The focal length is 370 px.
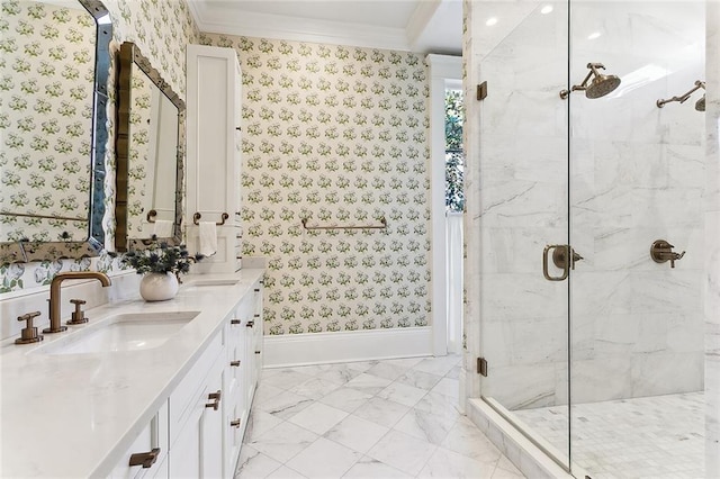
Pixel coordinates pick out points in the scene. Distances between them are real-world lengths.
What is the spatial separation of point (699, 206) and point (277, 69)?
303 cm

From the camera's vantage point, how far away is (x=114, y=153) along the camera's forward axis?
5.25ft

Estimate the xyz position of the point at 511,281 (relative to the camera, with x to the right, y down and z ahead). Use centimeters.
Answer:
(90, 25, 221)

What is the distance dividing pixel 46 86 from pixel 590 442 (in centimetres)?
265

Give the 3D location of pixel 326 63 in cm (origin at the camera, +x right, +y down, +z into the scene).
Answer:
(-29, -152, 319)

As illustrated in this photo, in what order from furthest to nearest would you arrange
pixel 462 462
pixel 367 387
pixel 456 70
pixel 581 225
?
pixel 456 70 → pixel 367 387 → pixel 581 225 → pixel 462 462

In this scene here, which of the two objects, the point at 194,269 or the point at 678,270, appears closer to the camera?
the point at 678,270

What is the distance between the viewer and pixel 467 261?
7.54 ft

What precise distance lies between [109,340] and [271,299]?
1920 mm

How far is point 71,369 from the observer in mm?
741

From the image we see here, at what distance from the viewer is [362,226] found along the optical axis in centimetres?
324

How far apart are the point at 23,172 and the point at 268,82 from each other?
2.34m

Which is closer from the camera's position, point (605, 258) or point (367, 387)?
point (605, 258)

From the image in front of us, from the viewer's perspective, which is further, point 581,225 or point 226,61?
point 226,61

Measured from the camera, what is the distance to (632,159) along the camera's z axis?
2.17m

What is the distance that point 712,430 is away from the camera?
99 centimetres

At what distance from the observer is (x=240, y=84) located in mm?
2895

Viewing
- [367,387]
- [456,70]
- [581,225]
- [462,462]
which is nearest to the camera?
[462,462]

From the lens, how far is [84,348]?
3.46 feet

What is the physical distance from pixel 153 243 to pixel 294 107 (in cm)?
169

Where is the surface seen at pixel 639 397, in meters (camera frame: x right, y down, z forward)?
(1.64, 0.93, 2.17)

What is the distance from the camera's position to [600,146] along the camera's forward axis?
213cm

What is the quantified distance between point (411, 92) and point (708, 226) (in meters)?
2.69
